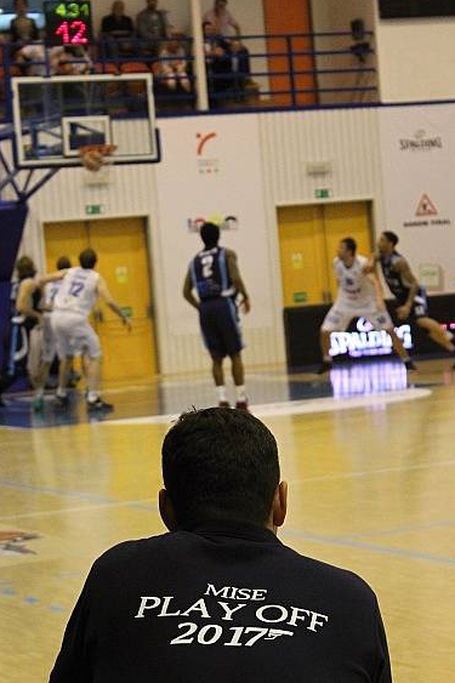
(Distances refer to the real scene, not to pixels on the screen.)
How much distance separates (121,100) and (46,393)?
4740mm

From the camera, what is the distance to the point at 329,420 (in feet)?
46.6

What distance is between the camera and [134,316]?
2537 centimetres

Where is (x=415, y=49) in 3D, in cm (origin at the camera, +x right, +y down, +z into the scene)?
(320, -498, 2697)

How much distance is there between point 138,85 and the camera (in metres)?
25.2

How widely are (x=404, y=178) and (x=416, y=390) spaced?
10.4 m

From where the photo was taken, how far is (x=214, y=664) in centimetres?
234

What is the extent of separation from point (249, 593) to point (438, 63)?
25579 mm

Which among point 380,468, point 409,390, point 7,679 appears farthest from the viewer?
point 409,390

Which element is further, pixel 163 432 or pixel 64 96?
pixel 64 96

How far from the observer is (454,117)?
26944mm

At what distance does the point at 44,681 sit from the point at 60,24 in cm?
1937

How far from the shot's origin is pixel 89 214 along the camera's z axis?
24700 mm

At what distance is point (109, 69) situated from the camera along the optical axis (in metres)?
25.6

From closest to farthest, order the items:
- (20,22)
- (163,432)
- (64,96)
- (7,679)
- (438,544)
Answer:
(7,679) < (438,544) < (163,432) < (64,96) < (20,22)

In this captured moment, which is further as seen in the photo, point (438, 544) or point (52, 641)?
point (438, 544)

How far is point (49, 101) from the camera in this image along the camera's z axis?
69.4 feet

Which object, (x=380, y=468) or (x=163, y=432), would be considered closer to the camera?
(x=380, y=468)

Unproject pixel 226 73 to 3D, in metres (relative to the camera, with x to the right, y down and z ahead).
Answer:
(-0.02, -4.50, 26.55)

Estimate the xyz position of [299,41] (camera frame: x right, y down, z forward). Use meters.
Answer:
(1.28, -5.36, 28.30)

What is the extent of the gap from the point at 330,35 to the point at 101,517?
19.3 m

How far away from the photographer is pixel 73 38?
23625 millimetres

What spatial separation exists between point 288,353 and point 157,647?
21483mm
